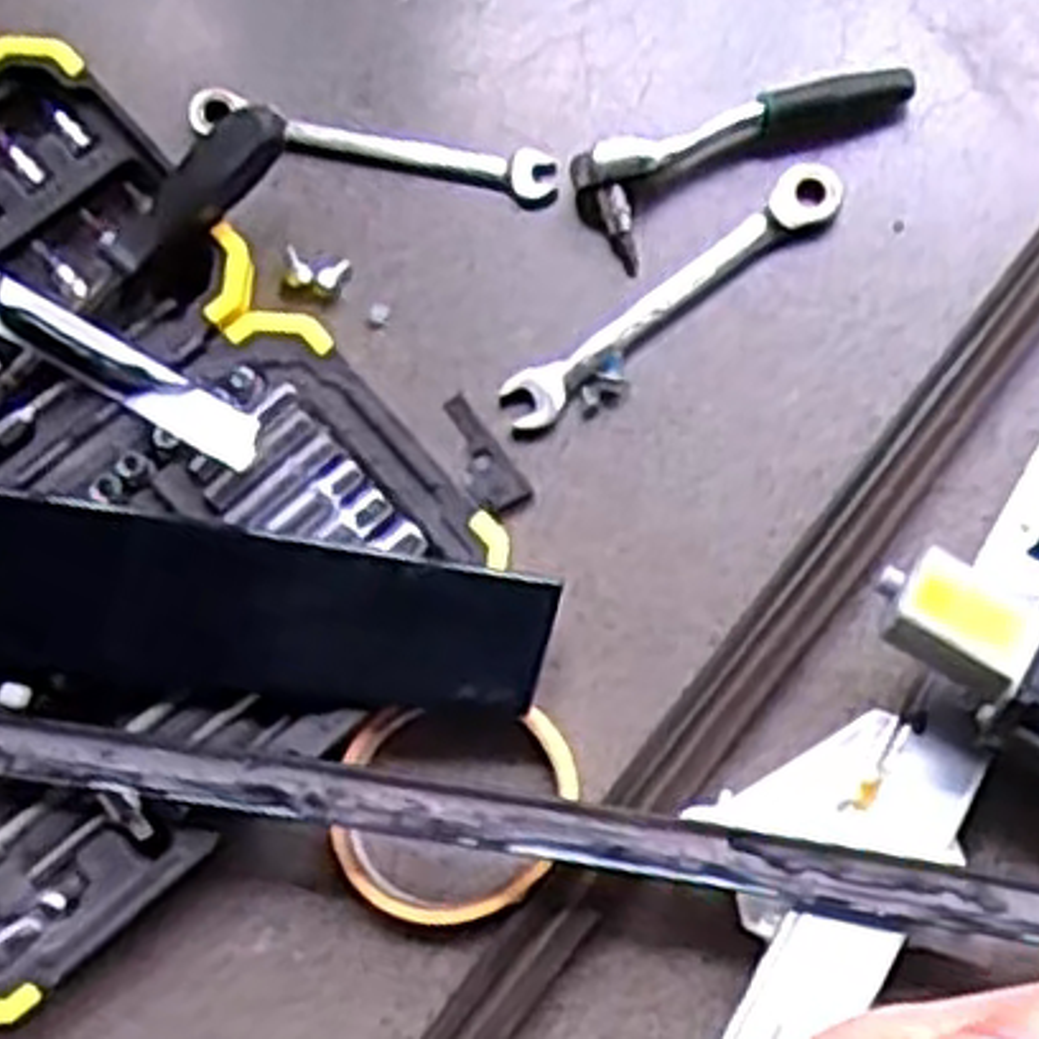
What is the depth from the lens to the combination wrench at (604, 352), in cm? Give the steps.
Opposite edges: (510, 428), (840, 179)
True span parallel to the image plane ≈ 17.2 cm
Span in the image = sqrt((840 - 510)^2 + (428 - 179)^2) = 413 px
Focal length ≈ 1510 px
Distance from the camera = focal length * true span / span in the image = 1510 * 17.2 / 413 = 62.9 cm
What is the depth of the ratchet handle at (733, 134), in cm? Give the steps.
Opposite edges: (609, 249), (906, 67)
True span parallel to the image plane ≈ 14.7 cm
Span in the image = sqrt((906 - 609)^2 + (249 - 67)^2) = 348 px
Distance from the camera = focal length * true span / span in the image = 1510 * 14.7 / 348 = 63.8 cm
